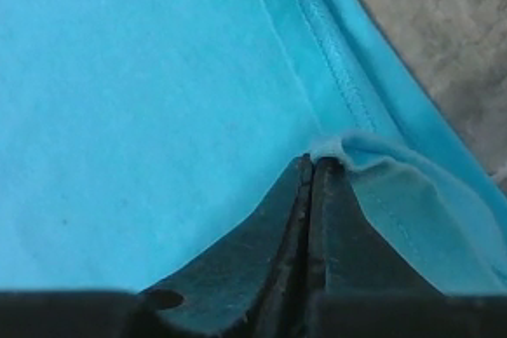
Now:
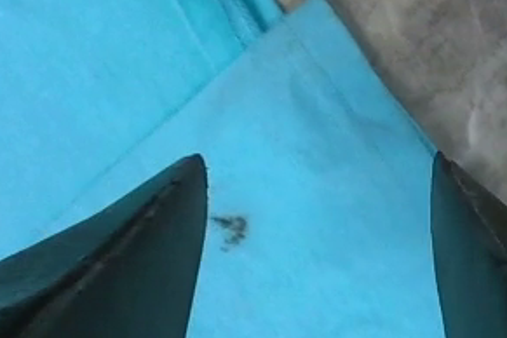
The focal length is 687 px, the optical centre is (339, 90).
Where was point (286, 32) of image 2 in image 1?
[359, 17]
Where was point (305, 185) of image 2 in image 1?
hidden
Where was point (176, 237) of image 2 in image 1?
on the gripper
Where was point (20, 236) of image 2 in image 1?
[111, 207]
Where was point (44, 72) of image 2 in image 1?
[138, 55]
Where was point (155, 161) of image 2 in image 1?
[236, 139]
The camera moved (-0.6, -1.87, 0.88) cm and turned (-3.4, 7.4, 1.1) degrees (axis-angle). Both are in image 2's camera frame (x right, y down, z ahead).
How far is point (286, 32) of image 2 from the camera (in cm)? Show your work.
Match in image 1: (359, 17)
Lens distortion: small
Corrected for the turn = (359, 17) rotated by (3.4, -7.4, -1.1) degrees = (268, -25)
Parallax in y = -25 - 32 = -57 px
Pixels from centre = -25 - 90 = -115 px
Depth = (focal length * move down - pixels from centre * move ahead) / parallax = (687 * (-1.87) - (-115) * 0.88) / (-57) = (-1284.69 - (-101.2)) / (-57) = -1183.49 / (-57) = 20.8 cm
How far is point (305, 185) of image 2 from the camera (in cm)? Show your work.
Match in image 1: hidden, so can't triangulate
Depth: about 21.7 cm
